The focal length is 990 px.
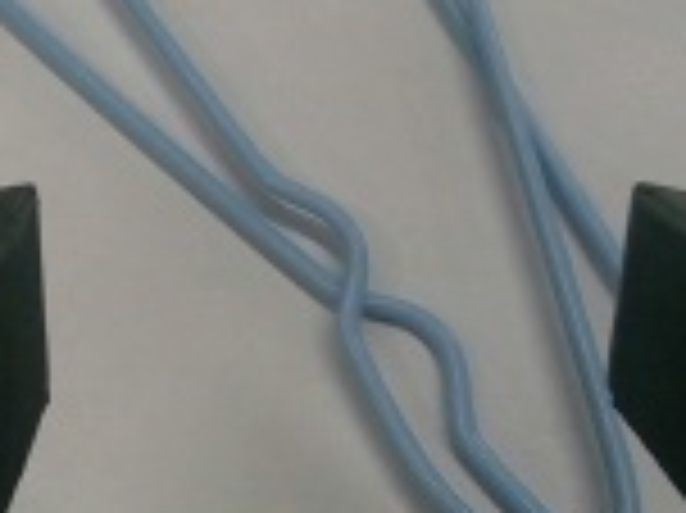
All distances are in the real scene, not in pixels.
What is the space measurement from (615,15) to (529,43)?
19mm

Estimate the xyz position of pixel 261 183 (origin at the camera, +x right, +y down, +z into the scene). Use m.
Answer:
(-0.017, -0.015, 0.203)

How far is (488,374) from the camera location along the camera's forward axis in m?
0.184

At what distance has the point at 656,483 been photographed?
0.573 ft

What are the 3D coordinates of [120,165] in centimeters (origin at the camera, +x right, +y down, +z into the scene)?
(-4.8, -2.0, 20.7)

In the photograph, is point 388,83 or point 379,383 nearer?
point 379,383

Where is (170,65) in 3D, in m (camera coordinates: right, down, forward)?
(-0.039, -0.043, 0.217)

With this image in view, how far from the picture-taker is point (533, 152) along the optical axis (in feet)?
0.658

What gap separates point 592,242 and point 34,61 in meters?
0.128

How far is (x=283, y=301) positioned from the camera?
0.192m

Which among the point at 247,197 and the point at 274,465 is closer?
the point at 274,465

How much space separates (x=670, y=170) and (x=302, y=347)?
0.080 meters

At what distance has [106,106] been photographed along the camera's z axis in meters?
0.211

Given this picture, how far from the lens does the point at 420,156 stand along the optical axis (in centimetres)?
20.4

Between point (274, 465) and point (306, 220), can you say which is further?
point (306, 220)

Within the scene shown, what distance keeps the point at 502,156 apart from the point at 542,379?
0.047m

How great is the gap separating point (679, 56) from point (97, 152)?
0.123 m

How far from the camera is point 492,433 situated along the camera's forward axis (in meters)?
0.179

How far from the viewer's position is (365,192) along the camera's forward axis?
0.659 feet

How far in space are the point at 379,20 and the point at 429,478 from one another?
10.1 centimetres

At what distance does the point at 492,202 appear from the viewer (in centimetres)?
19.8
